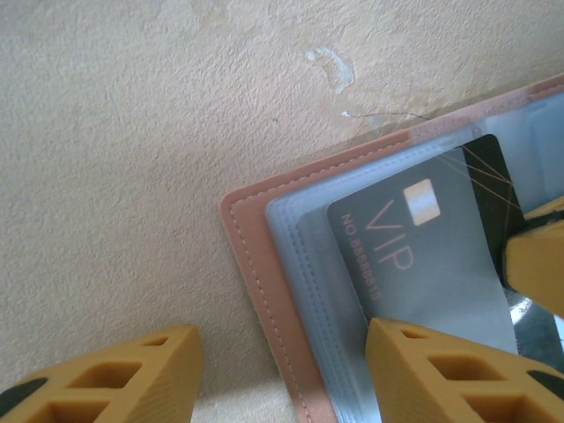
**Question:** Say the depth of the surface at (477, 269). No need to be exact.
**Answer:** approximately 100 millimeters

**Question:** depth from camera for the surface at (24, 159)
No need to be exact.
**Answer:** approximately 81 millimeters

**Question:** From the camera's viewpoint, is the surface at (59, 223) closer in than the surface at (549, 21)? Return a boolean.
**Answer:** true

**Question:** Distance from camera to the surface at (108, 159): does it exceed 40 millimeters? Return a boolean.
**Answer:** true

